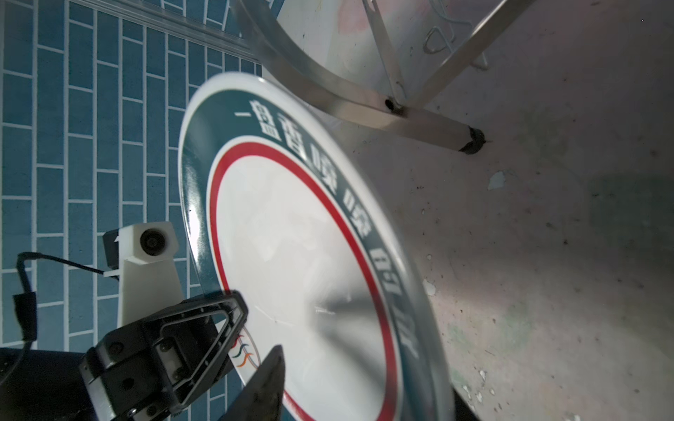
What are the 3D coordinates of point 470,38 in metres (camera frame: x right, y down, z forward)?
(0.059, -0.075, 0.106)

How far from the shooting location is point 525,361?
142 millimetres

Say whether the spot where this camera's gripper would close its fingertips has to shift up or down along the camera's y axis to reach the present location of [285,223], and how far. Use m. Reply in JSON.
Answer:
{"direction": "up", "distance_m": 0.048}

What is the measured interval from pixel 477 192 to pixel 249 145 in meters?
0.15

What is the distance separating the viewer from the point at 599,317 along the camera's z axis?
4.58 inches

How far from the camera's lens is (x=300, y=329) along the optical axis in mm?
126

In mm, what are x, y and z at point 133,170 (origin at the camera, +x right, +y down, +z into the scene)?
(-469, -100, 535)

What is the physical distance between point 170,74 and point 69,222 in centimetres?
37.2

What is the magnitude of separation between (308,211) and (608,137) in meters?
0.15

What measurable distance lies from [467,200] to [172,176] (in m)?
0.65

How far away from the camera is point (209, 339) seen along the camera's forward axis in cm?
18.1

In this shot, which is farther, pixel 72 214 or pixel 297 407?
pixel 72 214

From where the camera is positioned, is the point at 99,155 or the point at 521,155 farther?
the point at 99,155

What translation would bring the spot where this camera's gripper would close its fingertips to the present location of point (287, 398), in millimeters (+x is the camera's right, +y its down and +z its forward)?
(-32, 51, 47)

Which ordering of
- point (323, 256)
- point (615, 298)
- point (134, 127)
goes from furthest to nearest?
1. point (134, 127)
2. point (615, 298)
3. point (323, 256)

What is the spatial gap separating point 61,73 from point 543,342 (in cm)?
83.4

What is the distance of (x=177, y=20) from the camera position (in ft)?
1.81

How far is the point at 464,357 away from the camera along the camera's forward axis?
173 mm

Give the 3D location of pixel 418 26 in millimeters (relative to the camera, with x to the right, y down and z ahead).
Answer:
(68, -156, 207)

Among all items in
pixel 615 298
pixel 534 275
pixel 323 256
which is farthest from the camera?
pixel 534 275

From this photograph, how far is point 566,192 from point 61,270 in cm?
77.6

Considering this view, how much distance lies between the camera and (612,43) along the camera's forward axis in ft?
0.37

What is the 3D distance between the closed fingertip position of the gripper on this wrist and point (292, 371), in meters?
0.06

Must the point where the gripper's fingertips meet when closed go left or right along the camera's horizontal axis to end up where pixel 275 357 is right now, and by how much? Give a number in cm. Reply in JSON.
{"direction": "left", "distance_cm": 2.4}

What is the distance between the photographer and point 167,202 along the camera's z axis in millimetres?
567

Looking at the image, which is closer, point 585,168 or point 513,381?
point 585,168

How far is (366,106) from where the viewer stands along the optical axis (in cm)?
11.2
